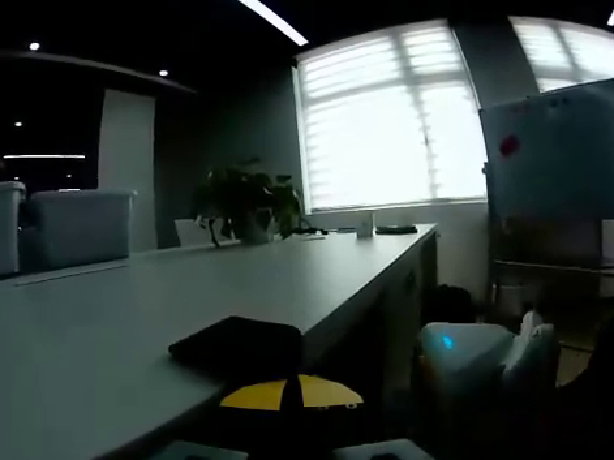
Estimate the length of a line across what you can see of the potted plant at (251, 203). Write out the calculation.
Physical size ≈ 38.6 cm
Edge pixels: (195, 216), (296, 193)
Size in pixels = √((296 - 195)² + (216 - 193)²) = 104 px
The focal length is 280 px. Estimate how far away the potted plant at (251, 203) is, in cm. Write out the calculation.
Distance = focal length × physical size / size in pixels = 280 × 38.6 / 104 = 103.9 cm
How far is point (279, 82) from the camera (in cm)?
266.9
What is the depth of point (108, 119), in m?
2.353
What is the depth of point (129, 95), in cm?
253.4
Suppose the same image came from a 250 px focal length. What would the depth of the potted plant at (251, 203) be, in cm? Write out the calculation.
Distance = focal length × physical size / size in pixels = 250 × 38.6 / 104 = 92.8 cm
